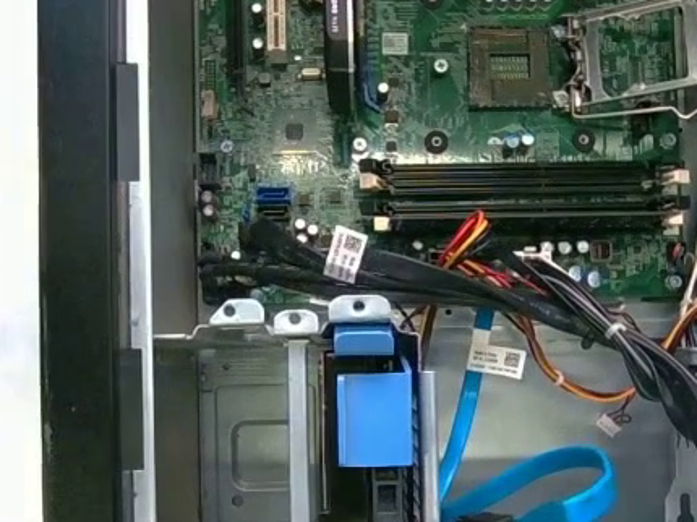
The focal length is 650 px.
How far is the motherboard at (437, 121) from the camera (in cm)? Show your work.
Real size ~ 24.3 cm
Edge pixels: (200, 121), (679, 121)
Size in pixels = 679 - 200 = 479 px
Depth = focal length * real size / size in pixels = 650 * 24.3 / 479 = 33.0 cm
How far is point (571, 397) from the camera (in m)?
0.34
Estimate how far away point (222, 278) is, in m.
0.31
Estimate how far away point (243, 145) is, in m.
0.32
